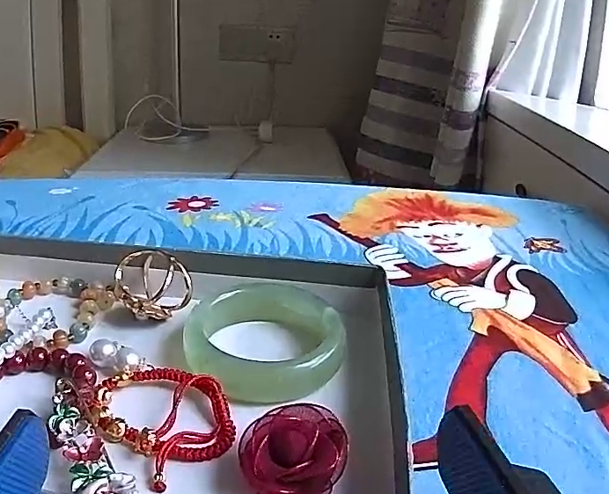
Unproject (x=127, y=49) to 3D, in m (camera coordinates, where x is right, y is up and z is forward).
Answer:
(-0.413, 0.478, 1.190)

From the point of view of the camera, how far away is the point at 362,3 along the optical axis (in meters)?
1.188

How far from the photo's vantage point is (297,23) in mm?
1200

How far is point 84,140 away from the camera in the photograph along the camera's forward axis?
1150 millimetres

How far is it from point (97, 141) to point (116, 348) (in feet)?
3.589

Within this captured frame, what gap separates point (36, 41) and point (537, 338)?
1274 mm

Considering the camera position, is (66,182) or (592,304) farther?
(66,182)

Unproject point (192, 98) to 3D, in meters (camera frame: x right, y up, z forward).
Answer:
(-0.263, 0.359, 1.252)

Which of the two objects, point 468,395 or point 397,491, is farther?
point 468,395

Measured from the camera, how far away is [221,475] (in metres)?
0.194

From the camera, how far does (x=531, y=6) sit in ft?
2.318

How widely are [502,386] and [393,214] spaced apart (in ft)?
0.705

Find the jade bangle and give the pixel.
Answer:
(267,342)

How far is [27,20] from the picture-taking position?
1.112 meters

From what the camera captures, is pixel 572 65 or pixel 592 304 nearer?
pixel 592 304

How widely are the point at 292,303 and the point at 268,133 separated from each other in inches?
35.56

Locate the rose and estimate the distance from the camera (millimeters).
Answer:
(294,454), 183 millimeters

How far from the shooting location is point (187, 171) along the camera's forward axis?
964mm

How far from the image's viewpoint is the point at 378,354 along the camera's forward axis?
0.833 ft
